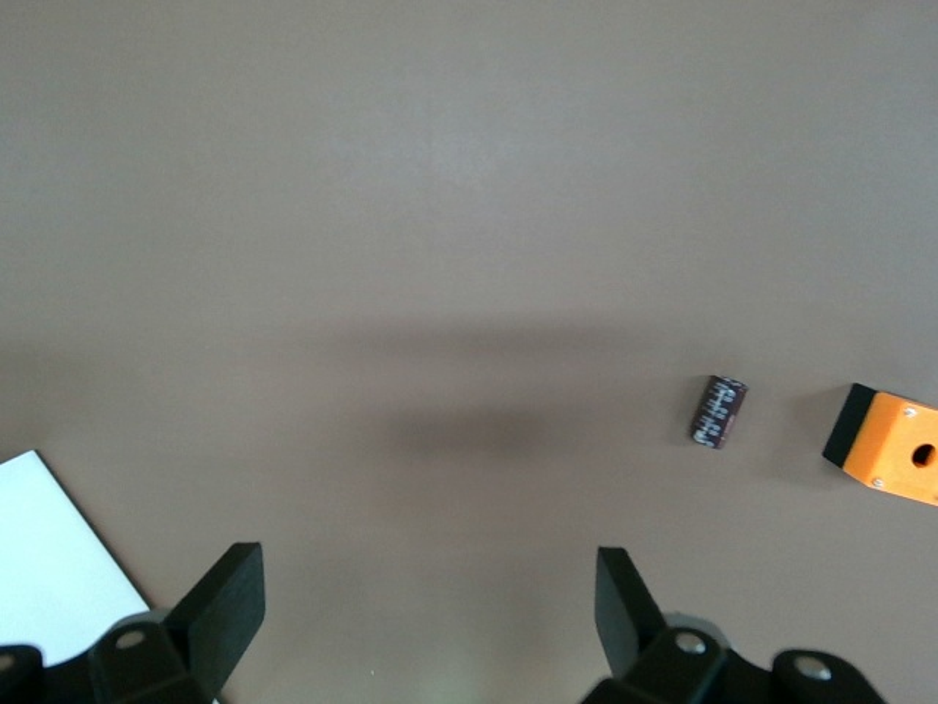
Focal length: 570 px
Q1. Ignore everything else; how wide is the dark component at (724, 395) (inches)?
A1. 1.2 inches

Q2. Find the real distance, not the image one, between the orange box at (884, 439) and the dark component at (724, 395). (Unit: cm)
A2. 13.0 centimetres

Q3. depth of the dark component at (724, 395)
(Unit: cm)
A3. 49.2 centimetres

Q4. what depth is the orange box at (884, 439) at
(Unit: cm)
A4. 46.5 centimetres

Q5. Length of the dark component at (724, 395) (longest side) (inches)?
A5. 2.4 inches

